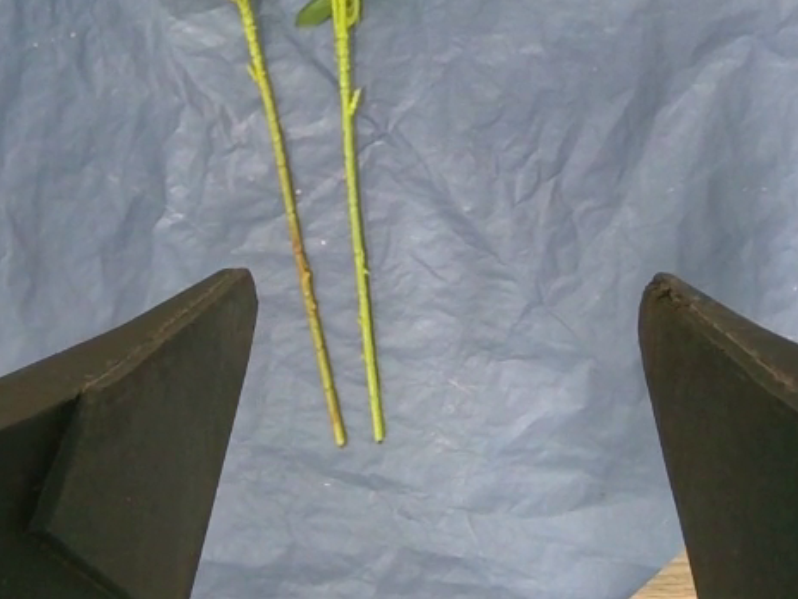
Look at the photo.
**If the blue paper at pixel (x=714, y=81) were shoved to the right across the picture, would it head toward the edge or the middle? Return JSON.**
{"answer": "the edge"}

**To group a napkin with the blue paper at pixel (x=714, y=81), which side of the photo, right or left, should it be placed on? Return JSON.**
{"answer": "right"}

